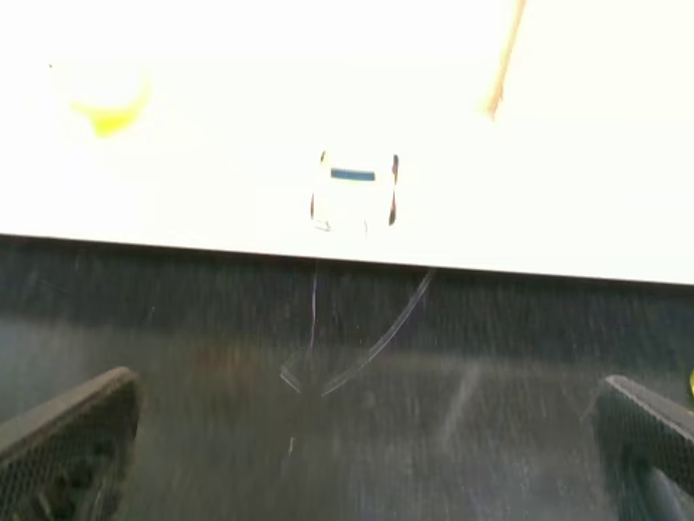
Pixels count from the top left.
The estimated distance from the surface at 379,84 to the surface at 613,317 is 0.30 meters.
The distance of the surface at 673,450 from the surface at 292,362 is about 0.34 meters.
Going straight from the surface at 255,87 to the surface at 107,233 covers 0.21 meters.
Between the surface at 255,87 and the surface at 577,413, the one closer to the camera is the surface at 577,413.
